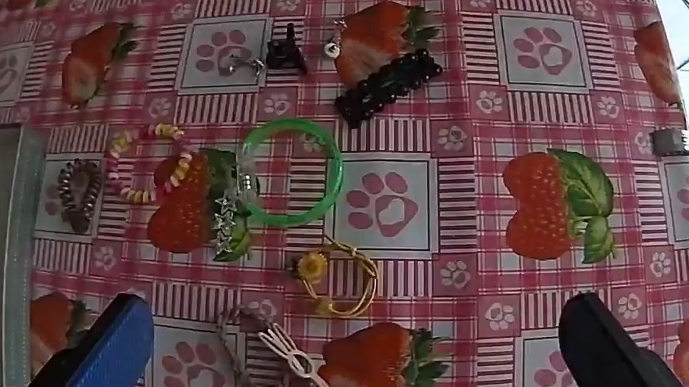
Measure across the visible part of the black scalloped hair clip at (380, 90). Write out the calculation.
Physical size ≈ 8.0 cm
Edge pixels: (341, 115), (431, 58)
Apparent size = √((431 - 341)² + (115 - 58)²) = 107 px
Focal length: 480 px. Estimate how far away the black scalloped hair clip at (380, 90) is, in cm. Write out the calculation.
Distance = focal length · physical size / apparent size = 480 · 8.0 / 107 = 35.9 cm
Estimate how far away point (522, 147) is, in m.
0.331
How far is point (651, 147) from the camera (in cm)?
32.5
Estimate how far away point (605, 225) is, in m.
0.309
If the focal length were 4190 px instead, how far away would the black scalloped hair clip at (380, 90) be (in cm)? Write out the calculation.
Distance = focal length · physical size / apparent size = 4190 · 8.0 / 107 = 313.3 cm
